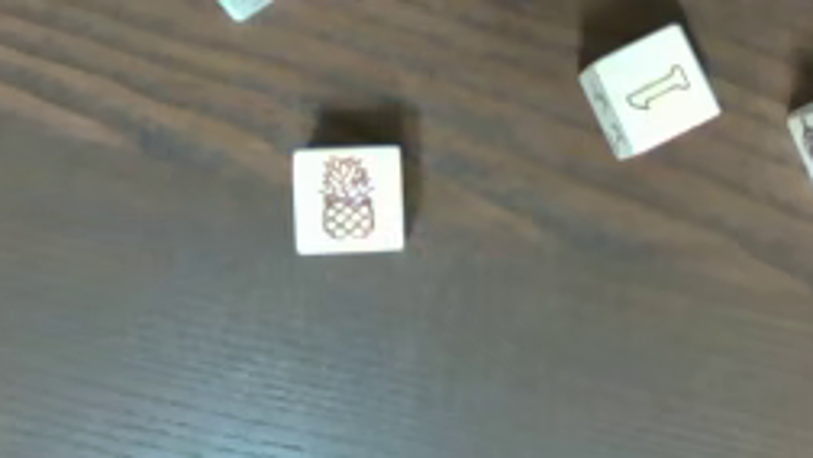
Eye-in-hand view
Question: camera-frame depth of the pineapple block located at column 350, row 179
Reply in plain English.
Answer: Seen from the camera, the pineapple block located at column 350, row 179 lies at a depth of 29.8 centimeters.

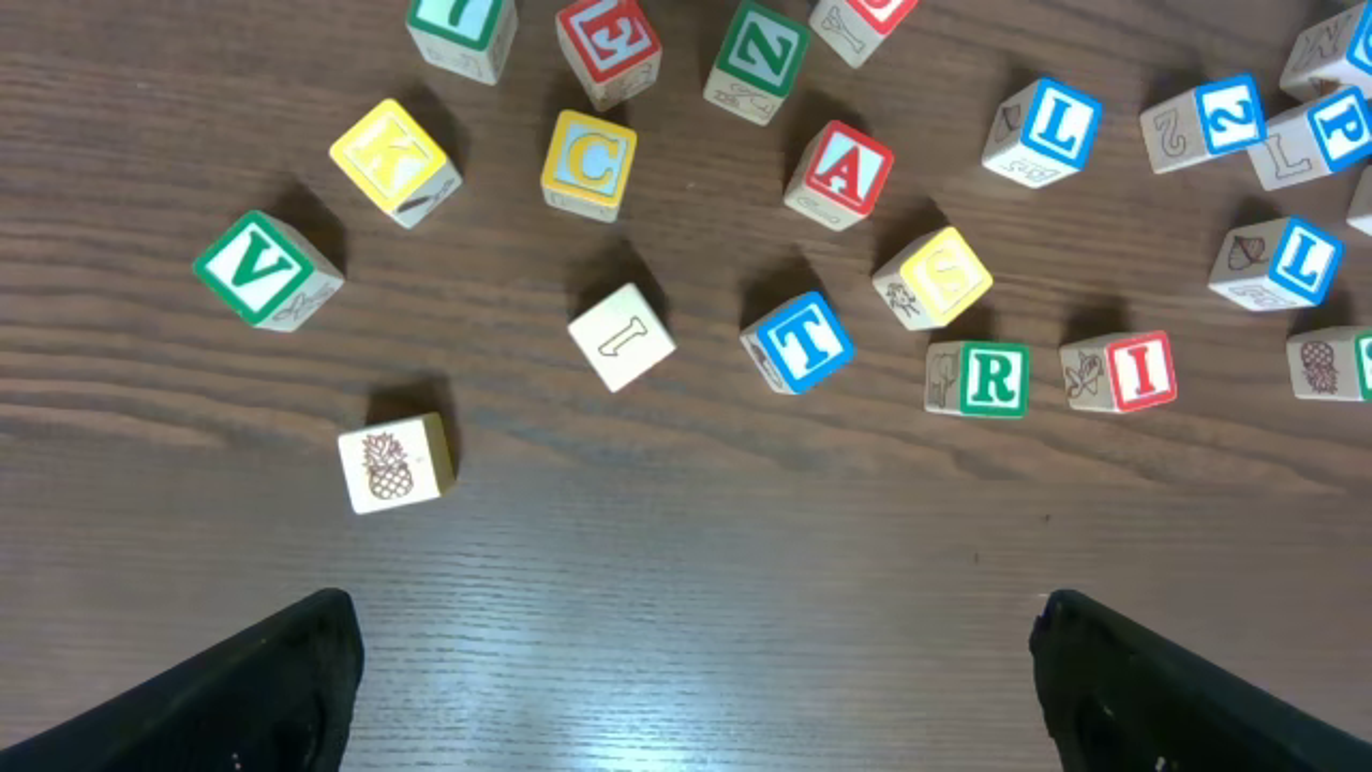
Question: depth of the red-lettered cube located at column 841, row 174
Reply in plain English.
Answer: Seen from the camera, the red-lettered cube located at column 841, row 174 lies at a depth of 26.9 centimeters.

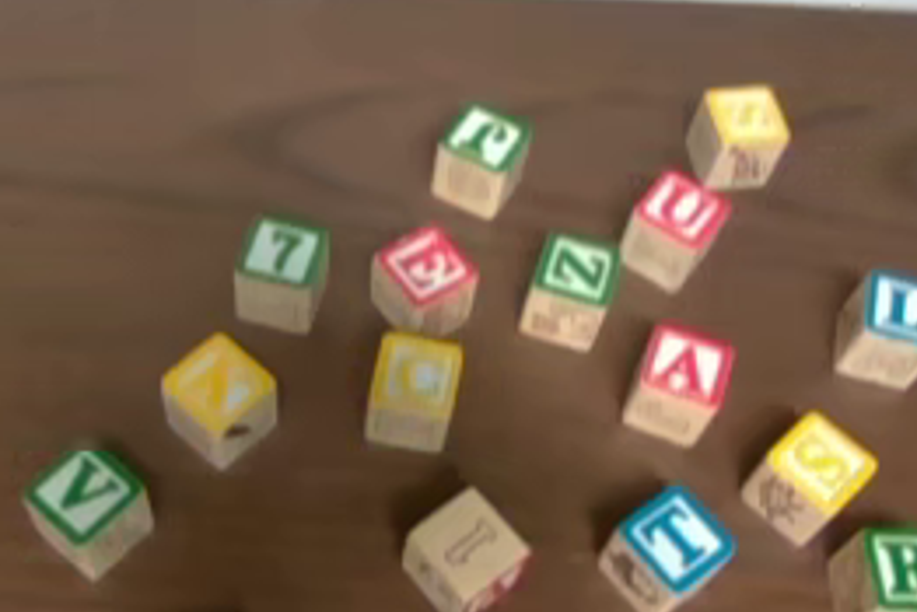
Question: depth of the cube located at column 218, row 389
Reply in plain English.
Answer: Seen from the camera, the cube located at column 218, row 389 lies at a depth of 40.2 centimeters.

